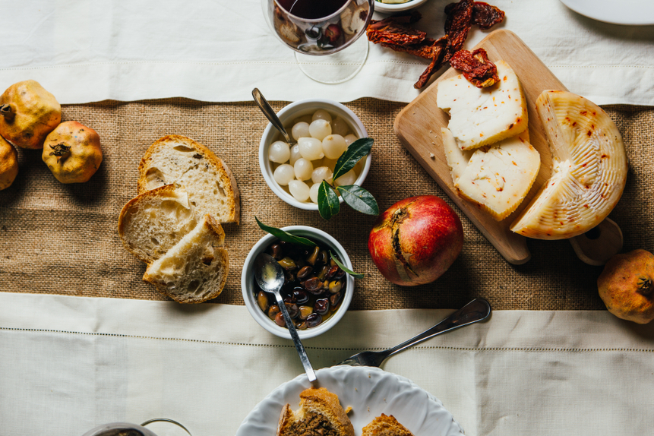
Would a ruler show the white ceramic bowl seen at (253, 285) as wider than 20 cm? no
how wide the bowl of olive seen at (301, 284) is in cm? 10.4
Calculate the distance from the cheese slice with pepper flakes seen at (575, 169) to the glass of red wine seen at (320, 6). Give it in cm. 26.3
